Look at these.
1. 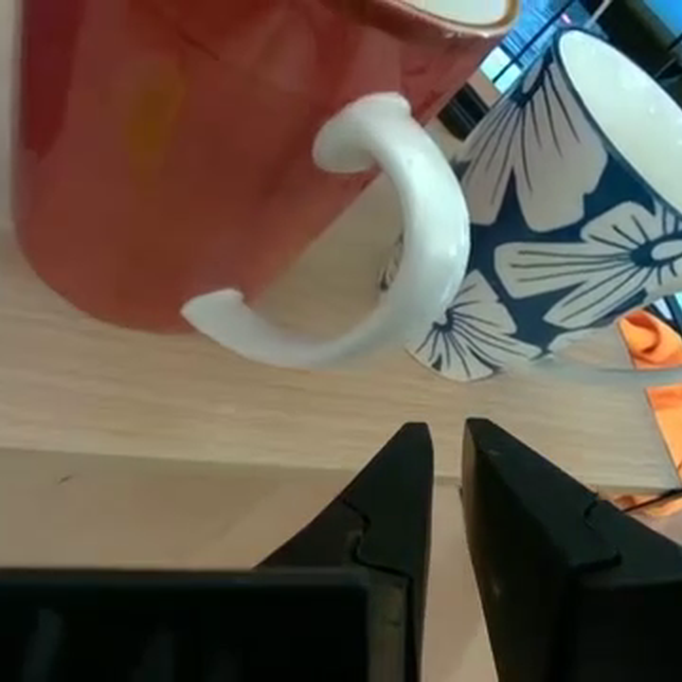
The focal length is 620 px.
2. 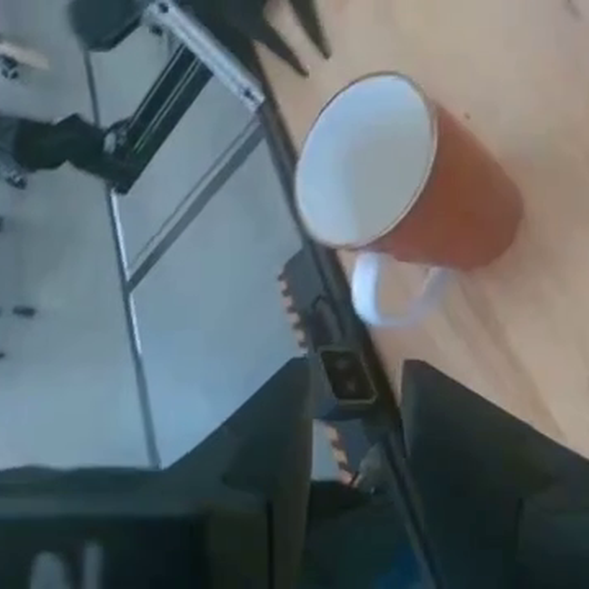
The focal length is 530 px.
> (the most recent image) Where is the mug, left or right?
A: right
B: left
A
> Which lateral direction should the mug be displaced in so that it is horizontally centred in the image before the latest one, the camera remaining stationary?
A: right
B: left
A
